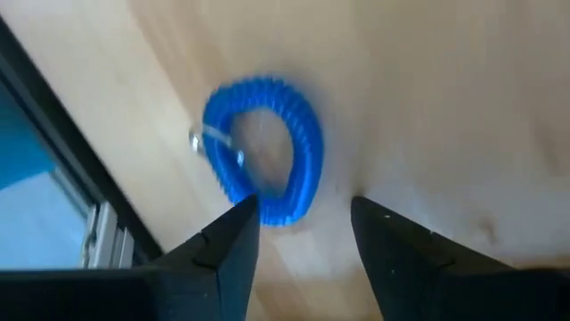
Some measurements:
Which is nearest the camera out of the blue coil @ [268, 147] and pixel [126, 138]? The blue coil @ [268, 147] is closest.
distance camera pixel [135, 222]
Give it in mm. About 151 mm.
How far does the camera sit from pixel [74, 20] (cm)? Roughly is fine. That's 11 cm.
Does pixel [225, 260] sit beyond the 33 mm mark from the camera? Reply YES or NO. YES
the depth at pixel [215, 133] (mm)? 103 mm or so.
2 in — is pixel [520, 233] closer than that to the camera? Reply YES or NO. NO
